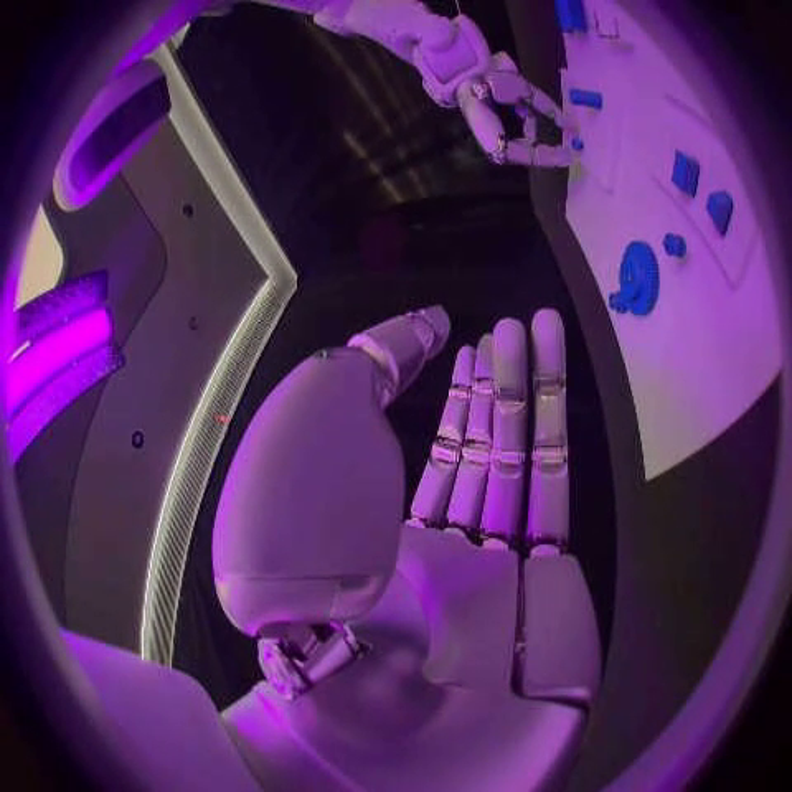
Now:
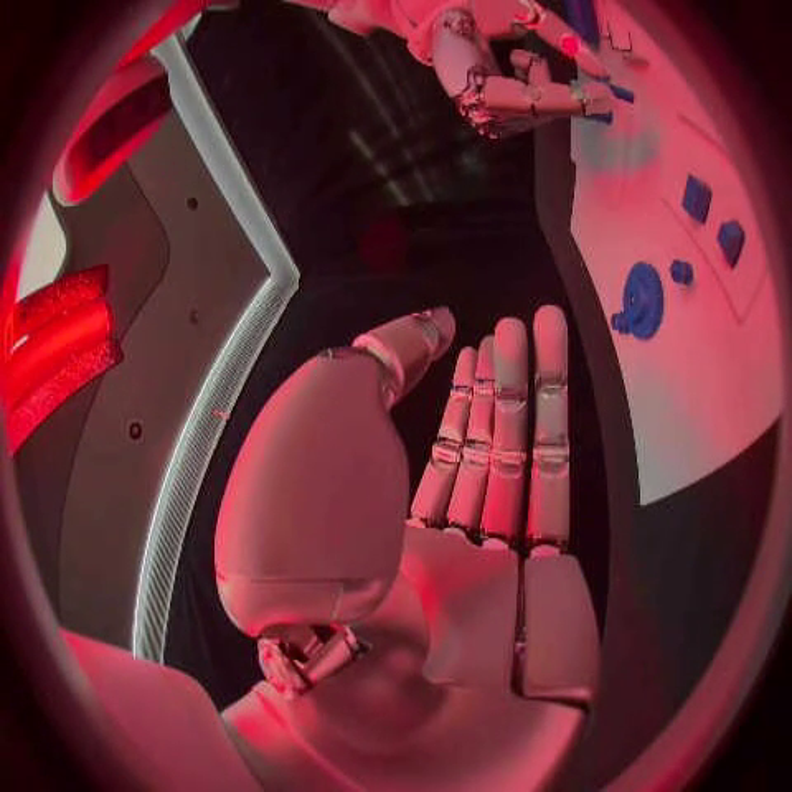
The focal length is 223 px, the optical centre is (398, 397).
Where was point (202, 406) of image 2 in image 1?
[203, 412]
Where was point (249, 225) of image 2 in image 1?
[246, 229]
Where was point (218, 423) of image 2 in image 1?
[220, 427]
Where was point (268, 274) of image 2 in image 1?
[265, 277]
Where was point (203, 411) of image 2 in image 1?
[205, 417]
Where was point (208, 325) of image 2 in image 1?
[207, 331]
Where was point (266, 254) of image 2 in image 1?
[263, 258]
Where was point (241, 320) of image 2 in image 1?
[240, 325]
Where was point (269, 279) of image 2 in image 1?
[267, 282]
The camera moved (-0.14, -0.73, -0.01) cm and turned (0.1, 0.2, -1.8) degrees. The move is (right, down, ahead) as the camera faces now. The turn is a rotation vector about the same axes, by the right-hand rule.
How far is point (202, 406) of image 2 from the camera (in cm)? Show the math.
In image 1: (203, 412)
Lens distortion: too large to triangulate
Depth by eye ≈ 121.4 cm
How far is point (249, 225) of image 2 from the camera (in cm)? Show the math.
In image 1: (246, 229)
Lens distortion: too large to triangulate
Depth by eye ≈ 125.3 cm
